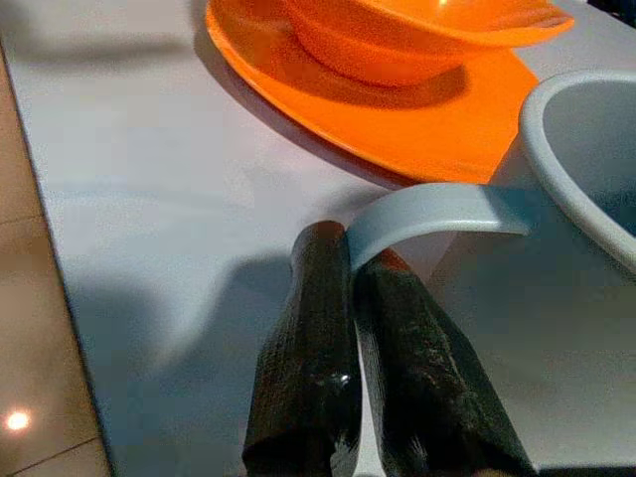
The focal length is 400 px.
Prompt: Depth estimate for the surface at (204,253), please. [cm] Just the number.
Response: 14

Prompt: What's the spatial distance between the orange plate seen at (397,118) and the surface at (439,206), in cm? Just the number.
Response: 15

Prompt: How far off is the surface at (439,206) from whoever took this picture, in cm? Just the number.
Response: 8

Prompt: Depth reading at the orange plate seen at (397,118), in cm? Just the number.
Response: 22

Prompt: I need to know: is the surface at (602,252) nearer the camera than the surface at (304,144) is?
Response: Yes

